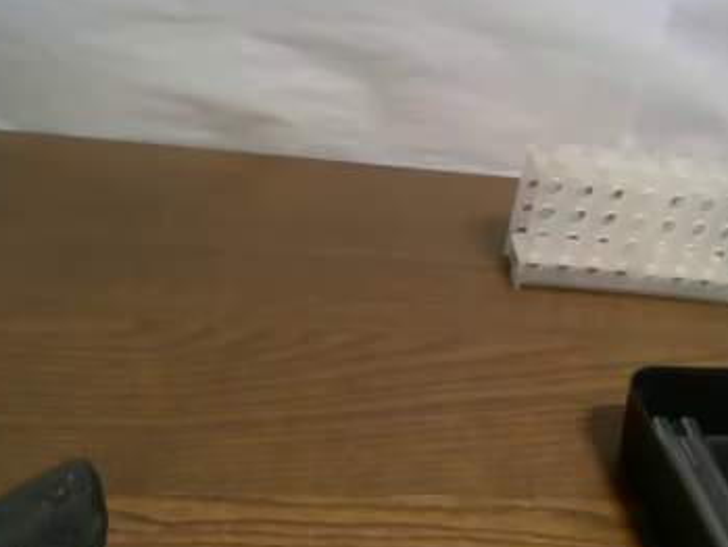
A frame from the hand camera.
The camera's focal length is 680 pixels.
### nearer the camera? the point at 71,124 or the point at 603,472
the point at 603,472

### I'd like to know which is nearer the camera: the point at 693,49 or the point at 708,385.
the point at 708,385

### Under 38 centimetres from the camera, the point at 128,105? Reply YES or NO.
NO

### Tell me: the point at 662,508 or the point at 203,345, which is nearer the camera?
the point at 662,508

